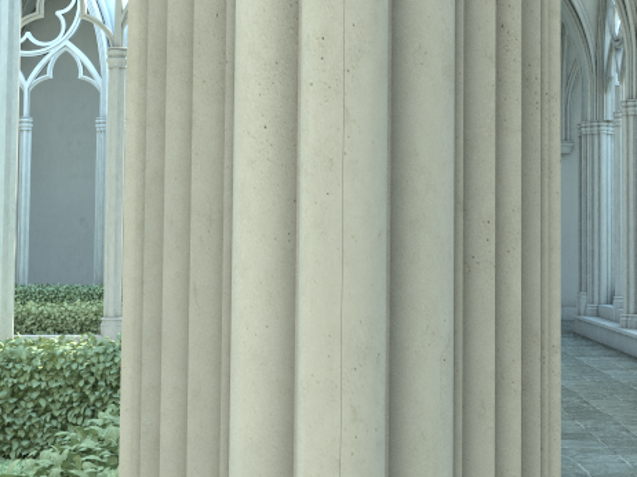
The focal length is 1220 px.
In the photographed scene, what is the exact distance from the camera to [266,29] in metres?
1.79

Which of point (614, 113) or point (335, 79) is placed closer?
point (335, 79)

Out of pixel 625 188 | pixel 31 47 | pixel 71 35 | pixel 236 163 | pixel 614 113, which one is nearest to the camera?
pixel 236 163

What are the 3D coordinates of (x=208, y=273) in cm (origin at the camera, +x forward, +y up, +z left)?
(189, -5, 16)

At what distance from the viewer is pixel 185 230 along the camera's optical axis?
192 centimetres

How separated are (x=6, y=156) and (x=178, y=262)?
351 inches

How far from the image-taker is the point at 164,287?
192 cm

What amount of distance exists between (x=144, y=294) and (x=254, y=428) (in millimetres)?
311

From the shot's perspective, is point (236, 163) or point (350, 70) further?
point (236, 163)

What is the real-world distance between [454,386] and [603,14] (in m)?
21.7

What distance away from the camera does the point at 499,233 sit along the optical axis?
1.90 m

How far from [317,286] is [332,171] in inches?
6.2

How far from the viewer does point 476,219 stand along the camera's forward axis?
73.8 inches

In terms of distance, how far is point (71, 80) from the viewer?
27.9 metres

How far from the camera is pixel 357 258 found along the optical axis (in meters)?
1.69

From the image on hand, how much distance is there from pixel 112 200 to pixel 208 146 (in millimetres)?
13405

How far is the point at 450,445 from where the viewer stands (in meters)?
1.81

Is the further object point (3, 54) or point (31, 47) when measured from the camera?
point (31, 47)

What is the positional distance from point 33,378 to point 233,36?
26.2 ft

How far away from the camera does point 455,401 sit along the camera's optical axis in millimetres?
1842

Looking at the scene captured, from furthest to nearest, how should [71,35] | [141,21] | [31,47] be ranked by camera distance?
[31,47], [71,35], [141,21]

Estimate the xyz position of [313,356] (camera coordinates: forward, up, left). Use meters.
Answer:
(1.70, -0.16, 0.01)

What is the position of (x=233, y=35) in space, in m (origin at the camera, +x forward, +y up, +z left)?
(1.86, 0.31, 0.13)
